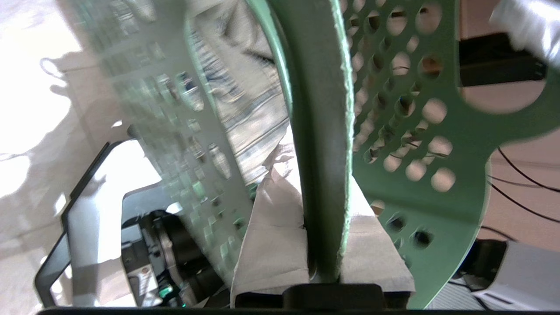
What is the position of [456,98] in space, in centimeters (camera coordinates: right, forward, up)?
(13.2, 21.0, 4.7)

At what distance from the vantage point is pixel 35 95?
67.2cm

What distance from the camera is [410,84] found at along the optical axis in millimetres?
234

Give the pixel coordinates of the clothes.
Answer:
(245,101)

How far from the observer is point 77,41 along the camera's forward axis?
69.2 cm

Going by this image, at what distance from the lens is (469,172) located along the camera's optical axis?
222mm

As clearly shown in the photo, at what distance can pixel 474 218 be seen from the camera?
229 mm

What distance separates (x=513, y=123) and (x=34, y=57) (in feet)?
2.954

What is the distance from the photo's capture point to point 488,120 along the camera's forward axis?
195mm

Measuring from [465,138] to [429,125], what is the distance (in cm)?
2.9

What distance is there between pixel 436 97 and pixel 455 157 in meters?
0.051

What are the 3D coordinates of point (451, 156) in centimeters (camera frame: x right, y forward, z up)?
(14.1, 22.9, 0.4)

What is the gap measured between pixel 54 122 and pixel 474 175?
85.7 centimetres

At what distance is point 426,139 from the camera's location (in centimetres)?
24.1

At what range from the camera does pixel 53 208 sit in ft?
2.335
